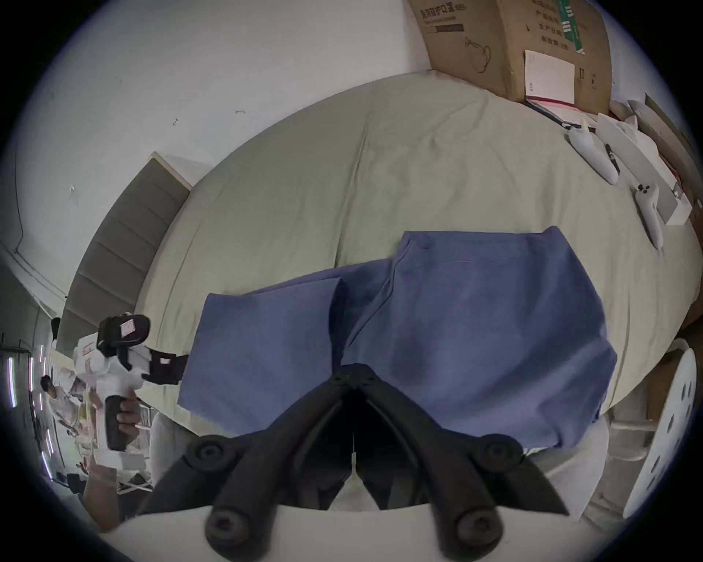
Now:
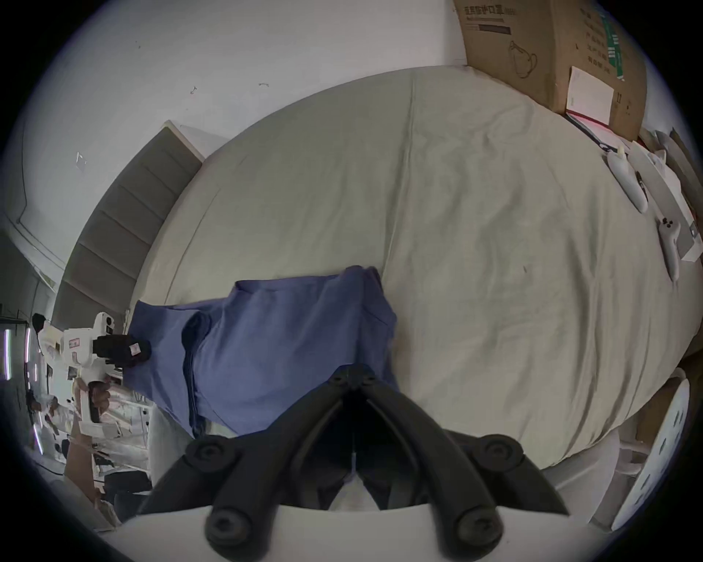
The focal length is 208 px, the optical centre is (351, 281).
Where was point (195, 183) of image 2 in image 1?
[184, 211]
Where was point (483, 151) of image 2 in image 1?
[428, 154]
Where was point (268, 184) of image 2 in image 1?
[244, 210]
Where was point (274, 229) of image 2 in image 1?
[247, 251]
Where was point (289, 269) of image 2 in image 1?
[257, 284]
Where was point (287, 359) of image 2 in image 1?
[253, 357]
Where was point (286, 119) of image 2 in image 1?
[262, 145]
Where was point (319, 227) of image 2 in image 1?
[280, 246]
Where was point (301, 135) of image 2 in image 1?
[272, 160]
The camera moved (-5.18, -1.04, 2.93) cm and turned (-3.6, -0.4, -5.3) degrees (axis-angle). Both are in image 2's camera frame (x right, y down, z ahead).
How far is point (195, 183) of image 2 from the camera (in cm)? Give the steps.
In image 1: (184, 211)
Lens distortion: too large to triangulate
Depth ≈ 67.0 cm
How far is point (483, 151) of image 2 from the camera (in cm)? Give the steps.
In image 1: (428, 154)
Lens distortion: too large to triangulate
Depth ≈ 21.7 cm
